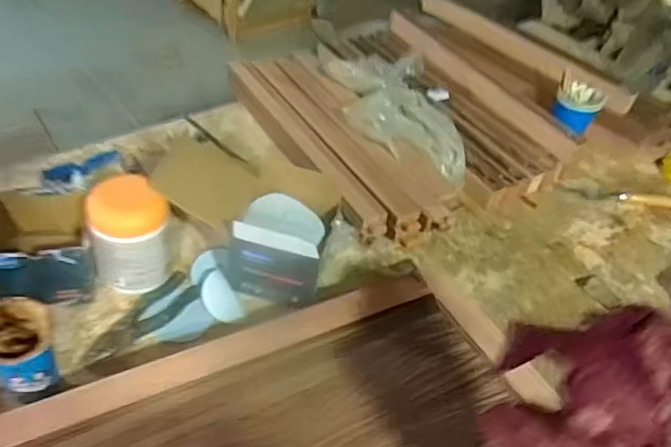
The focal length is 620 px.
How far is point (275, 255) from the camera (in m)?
0.837
